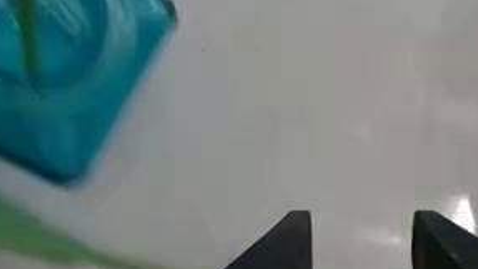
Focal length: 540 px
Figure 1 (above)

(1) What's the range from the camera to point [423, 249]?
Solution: 92 mm
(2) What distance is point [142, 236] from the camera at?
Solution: 261 mm
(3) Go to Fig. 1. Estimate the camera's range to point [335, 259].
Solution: 303 mm
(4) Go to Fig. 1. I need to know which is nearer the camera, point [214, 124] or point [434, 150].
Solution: Point [214, 124]
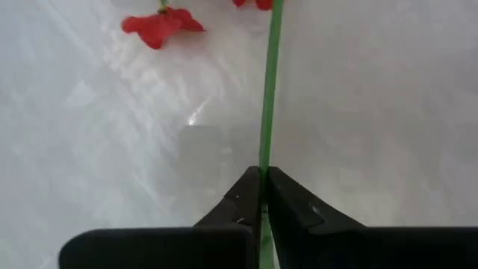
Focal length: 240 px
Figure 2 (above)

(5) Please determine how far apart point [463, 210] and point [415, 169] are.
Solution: 31 mm
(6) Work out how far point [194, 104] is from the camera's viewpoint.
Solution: 127 mm
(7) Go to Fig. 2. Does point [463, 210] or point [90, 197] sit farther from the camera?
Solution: Point [90, 197]
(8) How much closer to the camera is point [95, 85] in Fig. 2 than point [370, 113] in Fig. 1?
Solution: 178 mm
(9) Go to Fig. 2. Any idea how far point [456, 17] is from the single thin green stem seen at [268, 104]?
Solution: 94 mm
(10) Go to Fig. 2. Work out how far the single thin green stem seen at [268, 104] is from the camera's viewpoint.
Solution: 123 mm
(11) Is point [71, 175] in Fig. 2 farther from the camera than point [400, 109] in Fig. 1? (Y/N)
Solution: N
